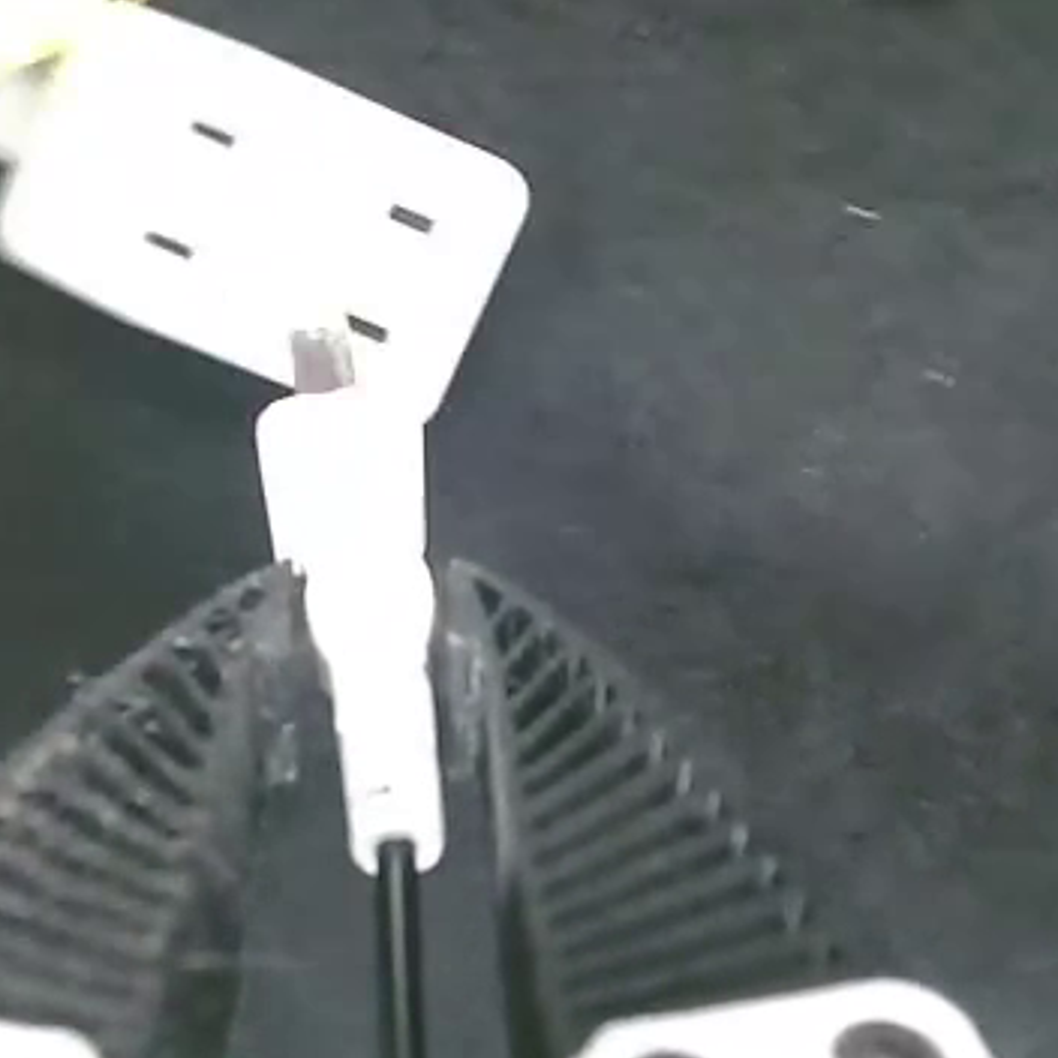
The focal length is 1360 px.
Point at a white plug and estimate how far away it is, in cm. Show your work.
Location: (347, 503)
Opposite edges: (336, 392), (372, 871)
Span in the image = √((372 - 336)² + (871 - 392)²) = 480 px
Real span ≈ 4.4 cm
Depth = focal length × real span / span in the image = 1360 × 4.4 / 480 = 12.5 cm
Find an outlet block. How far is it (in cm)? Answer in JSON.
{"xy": [253, 193], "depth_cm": 15.1}
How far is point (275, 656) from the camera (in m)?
0.118
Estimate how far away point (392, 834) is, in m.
0.120
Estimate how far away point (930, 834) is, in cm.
17.5
